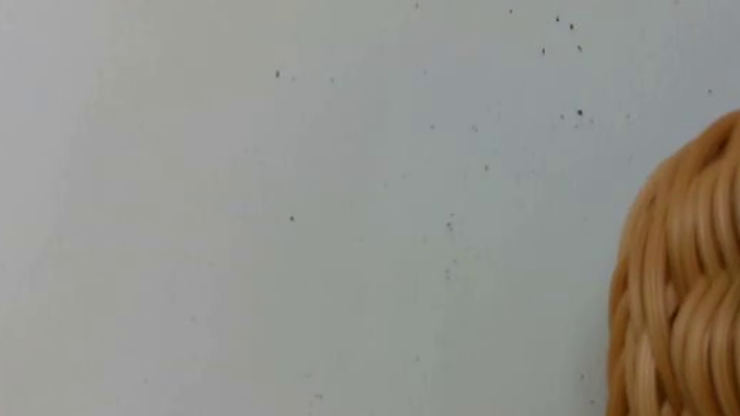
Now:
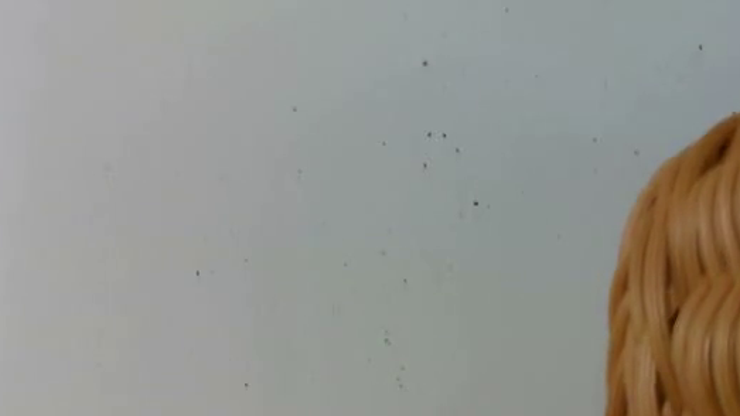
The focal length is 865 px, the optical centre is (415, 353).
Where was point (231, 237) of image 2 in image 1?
[322, 50]
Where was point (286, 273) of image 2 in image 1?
[368, 114]
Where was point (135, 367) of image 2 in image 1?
[178, 158]
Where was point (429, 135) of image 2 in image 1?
[555, 19]
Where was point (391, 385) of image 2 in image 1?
[440, 276]
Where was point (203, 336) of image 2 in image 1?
[261, 150]
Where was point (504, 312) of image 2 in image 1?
[573, 238]
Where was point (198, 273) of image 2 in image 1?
[276, 78]
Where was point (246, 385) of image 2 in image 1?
[292, 223]
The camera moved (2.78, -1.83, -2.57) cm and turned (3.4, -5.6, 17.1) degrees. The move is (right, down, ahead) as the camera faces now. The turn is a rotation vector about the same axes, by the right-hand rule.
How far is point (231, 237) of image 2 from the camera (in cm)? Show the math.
Match in image 1: (322, 50)
Lens distortion: small
Without the rotation = (322, 50) rotated by (-3.4, 5.6, -17.1) degrees = (332, 136)
Disparity in x = 332 - 231 = 101 px
Pixels from centre = 332 - 415 = -83 px
Depth = (focal length · move right - pixels from centre · move ahead) / disparity = (865 · 2.78 - (-83) · (-2.57)) / 101 = (2404.7 - 213.31) / 101 = 2191.39 / 101 = 21.7 cm
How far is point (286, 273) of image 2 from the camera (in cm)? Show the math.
Match in image 1: (368, 114)
Lens distortion: small
Without the rotation = (368, 114) rotated by (-3.4, 5.6, -17.1) degrees = (392, 180)
Disparity in x = 392 - 286 = 106 px
Pixels from centre = 392 - 415 = -23 px
Depth = (focal length · move right - pixels from centre · move ahead) / disparity = (865 · 2.78 - (-23) · (-2.57)) / 106 = (2404.7 - 59.11) / 106 = 2345.59 / 106 = 22.1 cm
